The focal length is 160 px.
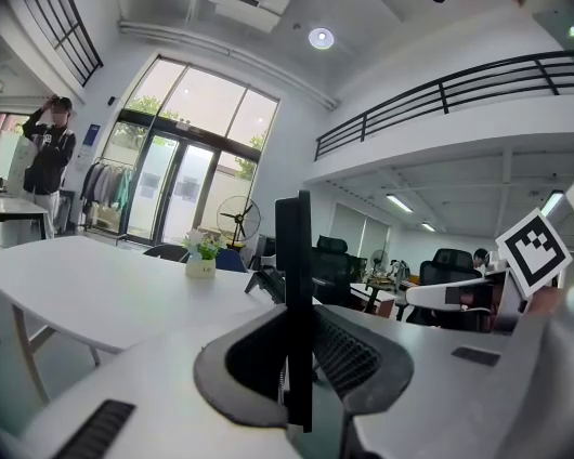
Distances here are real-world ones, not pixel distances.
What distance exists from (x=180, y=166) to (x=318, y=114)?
3889 mm

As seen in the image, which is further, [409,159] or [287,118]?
[287,118]

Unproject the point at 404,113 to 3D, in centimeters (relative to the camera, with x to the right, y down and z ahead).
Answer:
(194.9, -197.4, 198.0)

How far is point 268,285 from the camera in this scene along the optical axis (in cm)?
58.0

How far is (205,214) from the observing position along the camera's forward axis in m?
3.458

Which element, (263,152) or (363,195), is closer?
(263,152)

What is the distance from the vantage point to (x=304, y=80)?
3398 millimetres

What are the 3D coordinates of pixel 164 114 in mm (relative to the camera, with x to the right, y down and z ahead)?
(-2849, -2582, 2773)

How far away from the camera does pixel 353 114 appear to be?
3082 millimetres

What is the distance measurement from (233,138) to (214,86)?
1.598 meters

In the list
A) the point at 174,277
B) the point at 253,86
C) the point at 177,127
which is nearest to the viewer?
the point at 174,277

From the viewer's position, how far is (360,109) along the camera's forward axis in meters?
2.910

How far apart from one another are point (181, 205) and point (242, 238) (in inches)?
62.63

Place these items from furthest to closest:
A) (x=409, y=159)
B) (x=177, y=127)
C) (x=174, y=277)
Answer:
(x=177, y=127) > (x=409, y=159) > (x=174, y=277)

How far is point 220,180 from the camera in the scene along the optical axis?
3.551 meters

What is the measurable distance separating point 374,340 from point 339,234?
4881mm

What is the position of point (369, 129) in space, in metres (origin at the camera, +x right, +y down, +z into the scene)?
(1.588, -1.961, 2.626)

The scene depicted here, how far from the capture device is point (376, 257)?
5.218 metres

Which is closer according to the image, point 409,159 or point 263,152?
point 409,159

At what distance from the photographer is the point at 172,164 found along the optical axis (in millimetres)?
3050

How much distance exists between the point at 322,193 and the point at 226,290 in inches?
160.37

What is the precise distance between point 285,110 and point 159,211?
12.735 feet

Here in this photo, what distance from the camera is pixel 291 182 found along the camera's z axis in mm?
3930
